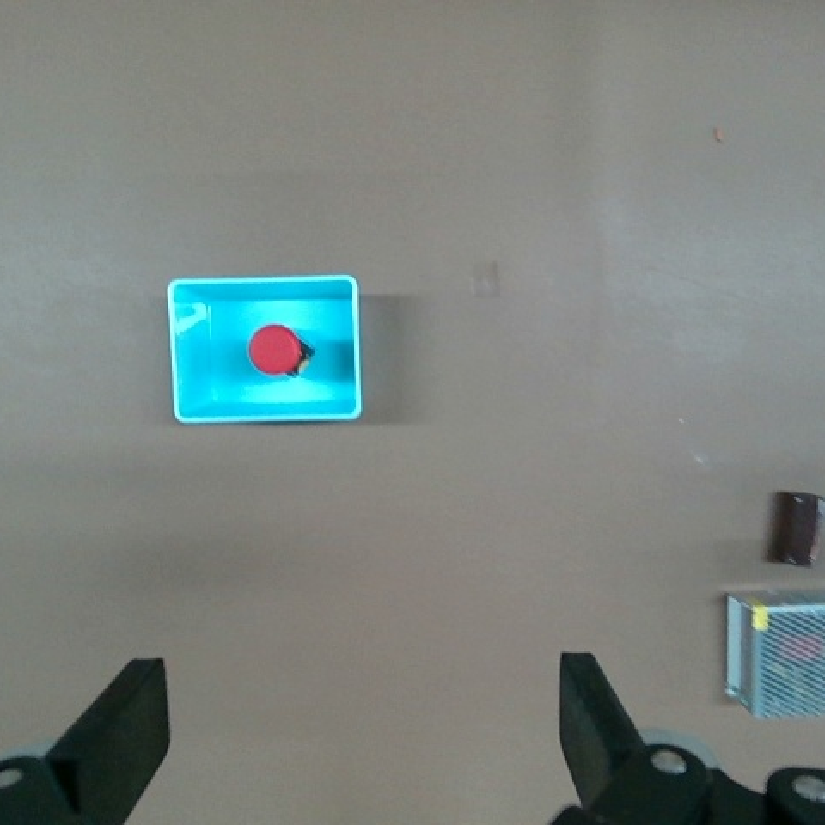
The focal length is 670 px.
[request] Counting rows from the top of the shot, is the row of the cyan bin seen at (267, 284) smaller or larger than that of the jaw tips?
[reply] Smaller.
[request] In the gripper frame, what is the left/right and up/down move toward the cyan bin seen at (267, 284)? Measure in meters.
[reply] Left: 0.103 meters / up: 0.137 meters.
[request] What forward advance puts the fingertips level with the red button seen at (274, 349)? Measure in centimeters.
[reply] Approximately 34.8 centimeters.
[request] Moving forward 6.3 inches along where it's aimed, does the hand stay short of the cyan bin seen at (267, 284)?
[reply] Yes.
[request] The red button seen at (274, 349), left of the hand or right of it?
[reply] Left.
